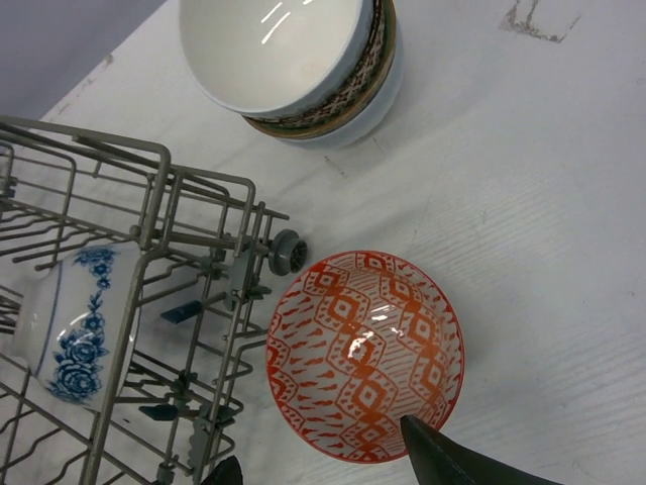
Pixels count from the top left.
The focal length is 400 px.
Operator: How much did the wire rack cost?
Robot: The photo can't tell us what the rack cost.
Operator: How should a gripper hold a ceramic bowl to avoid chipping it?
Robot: Gently, by the rim
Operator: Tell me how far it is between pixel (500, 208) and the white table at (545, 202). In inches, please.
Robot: 1.0 in
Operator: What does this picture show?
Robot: It shows bowls on a white surface beside a grey wire dish rack, with dark gripper fingers at the bottom edge.
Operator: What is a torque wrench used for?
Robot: It tightens bolts or nuts to a set amount of torque.
